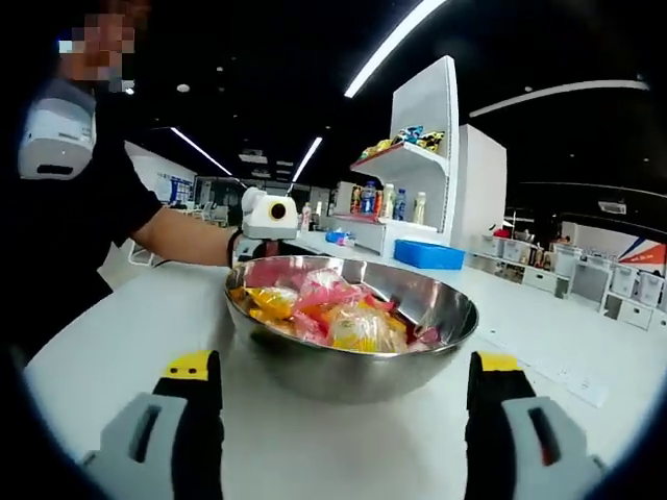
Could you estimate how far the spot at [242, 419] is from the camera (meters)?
0.107
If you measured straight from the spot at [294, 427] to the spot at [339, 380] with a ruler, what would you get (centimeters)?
7.8
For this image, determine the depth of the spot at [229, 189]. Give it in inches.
227.6
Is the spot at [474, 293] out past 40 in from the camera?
no
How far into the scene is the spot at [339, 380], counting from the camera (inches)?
3.3
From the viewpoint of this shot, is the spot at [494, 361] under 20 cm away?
yes
